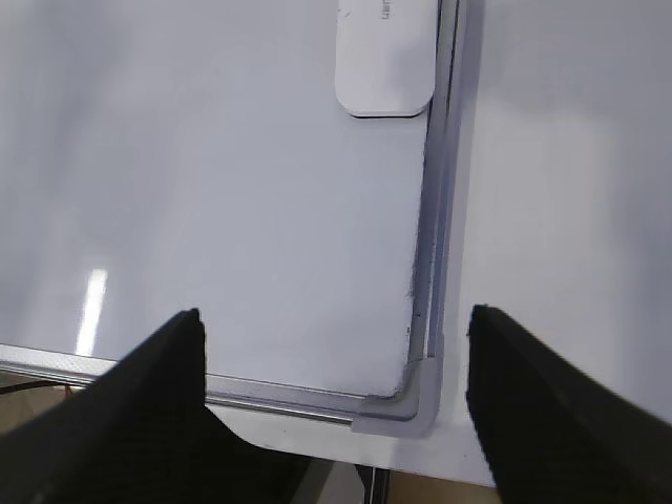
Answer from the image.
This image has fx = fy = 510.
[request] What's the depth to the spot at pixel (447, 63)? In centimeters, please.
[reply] Approximately 33.8 centimeters.
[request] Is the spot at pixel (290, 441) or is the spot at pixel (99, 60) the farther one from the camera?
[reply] The spot at pixel (99, 60).
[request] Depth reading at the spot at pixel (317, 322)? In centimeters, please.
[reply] Approximately 32.7 centimeters.
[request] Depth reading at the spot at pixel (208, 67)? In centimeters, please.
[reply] Approximately 36.5 centimeters.
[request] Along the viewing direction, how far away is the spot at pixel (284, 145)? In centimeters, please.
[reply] Approximately 35.0 centimeters.
